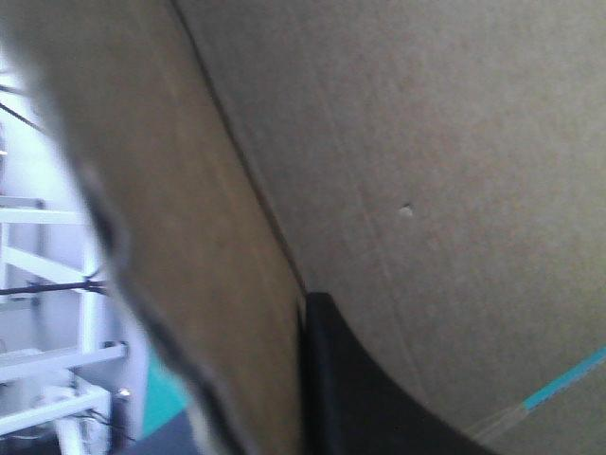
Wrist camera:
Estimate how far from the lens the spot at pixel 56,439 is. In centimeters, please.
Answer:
That's 224.3 centimeters.
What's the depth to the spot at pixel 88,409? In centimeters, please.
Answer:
222.9 centimeters or so.
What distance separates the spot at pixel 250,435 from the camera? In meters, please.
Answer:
The depth is 0.061 meters.
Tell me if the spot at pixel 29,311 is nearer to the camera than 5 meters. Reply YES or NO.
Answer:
YES
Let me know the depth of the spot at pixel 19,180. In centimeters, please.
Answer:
Looks like 316.8 centimeters.
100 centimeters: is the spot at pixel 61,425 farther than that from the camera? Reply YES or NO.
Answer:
YES
